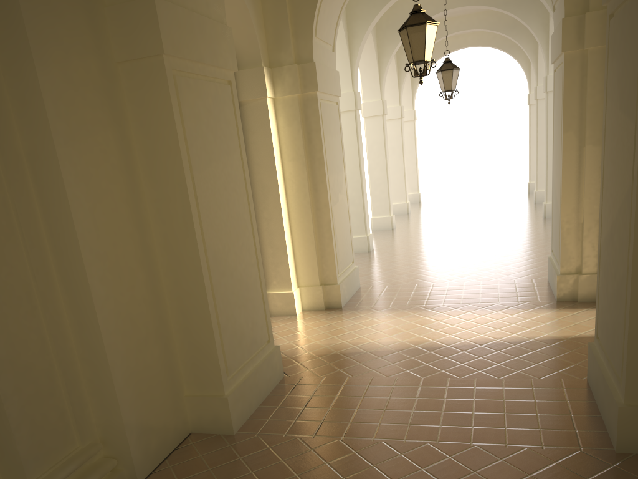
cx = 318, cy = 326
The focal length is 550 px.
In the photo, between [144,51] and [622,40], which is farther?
[144,51]

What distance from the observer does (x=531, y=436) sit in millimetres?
4909

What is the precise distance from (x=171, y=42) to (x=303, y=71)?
437cm

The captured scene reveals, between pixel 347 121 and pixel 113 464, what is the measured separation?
1119cm

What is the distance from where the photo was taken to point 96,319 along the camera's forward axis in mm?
4430

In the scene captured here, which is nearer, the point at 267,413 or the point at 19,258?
the point at 19,258

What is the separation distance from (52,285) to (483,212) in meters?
17.3

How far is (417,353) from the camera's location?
7152 mm

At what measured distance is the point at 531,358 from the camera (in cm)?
659

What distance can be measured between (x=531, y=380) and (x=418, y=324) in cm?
253

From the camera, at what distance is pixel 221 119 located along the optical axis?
5565 mm

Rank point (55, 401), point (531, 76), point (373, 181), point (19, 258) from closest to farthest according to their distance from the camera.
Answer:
1. point (19, 258)
2. point (55, 401)
3. point (373, 181)
4. point (531, 76)

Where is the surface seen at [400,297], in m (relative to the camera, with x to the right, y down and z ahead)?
(1.47, -0.52, 9.87)

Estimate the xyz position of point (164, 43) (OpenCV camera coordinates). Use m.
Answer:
(-1.29, -2.36, 4.56)

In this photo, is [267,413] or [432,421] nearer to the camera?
[432,421]

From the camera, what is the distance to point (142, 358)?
498 cm

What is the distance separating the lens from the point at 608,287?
4.94 metres

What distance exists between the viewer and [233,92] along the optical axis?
5.84 meters

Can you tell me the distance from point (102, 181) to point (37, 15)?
1.21 m

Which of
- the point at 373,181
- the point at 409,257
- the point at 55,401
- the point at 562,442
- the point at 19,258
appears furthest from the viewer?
the point at 373,181

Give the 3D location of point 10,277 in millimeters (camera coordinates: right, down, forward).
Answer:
(-2282, -360, 4033)

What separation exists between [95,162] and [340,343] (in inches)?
172

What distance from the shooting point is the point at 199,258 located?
511 centimetres
